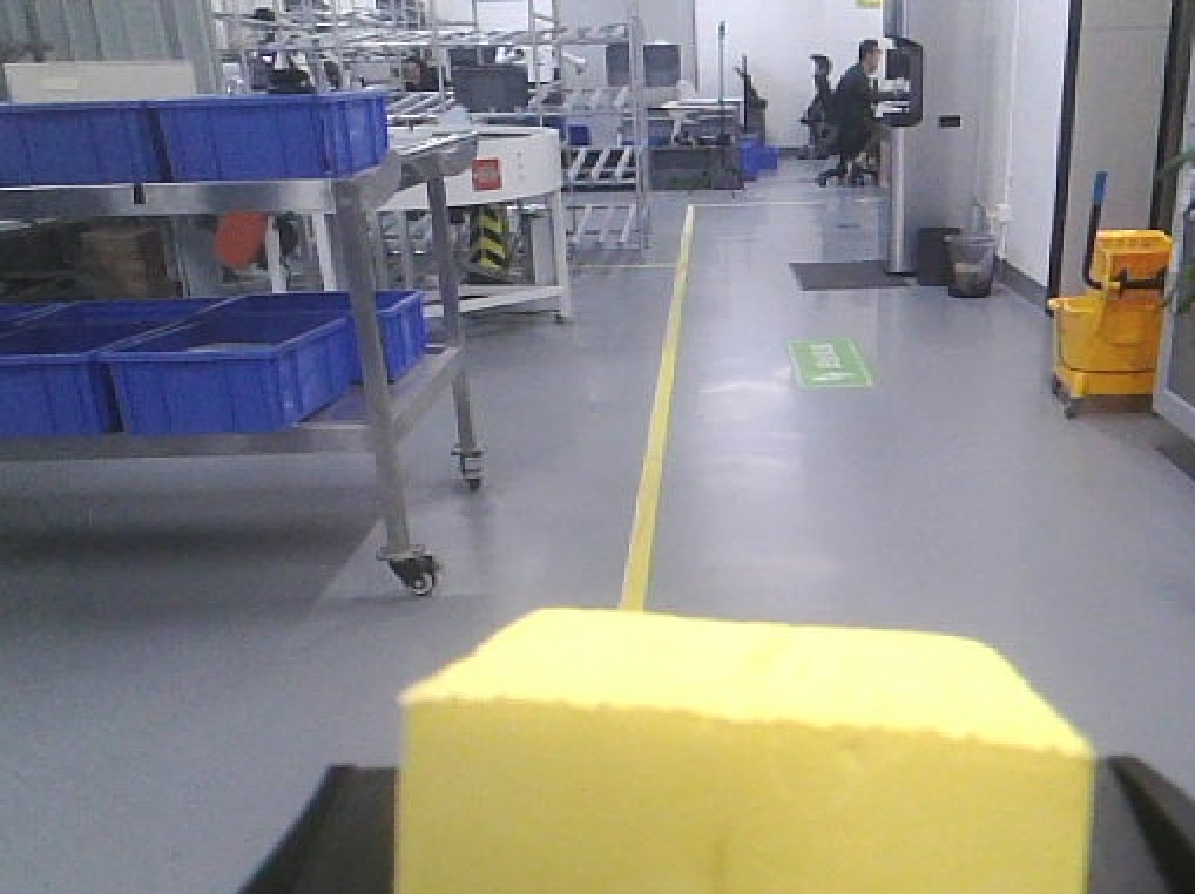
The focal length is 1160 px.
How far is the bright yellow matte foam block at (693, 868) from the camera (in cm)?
8.8
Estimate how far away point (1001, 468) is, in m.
3.17
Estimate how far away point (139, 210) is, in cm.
221.0
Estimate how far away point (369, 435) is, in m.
2.37
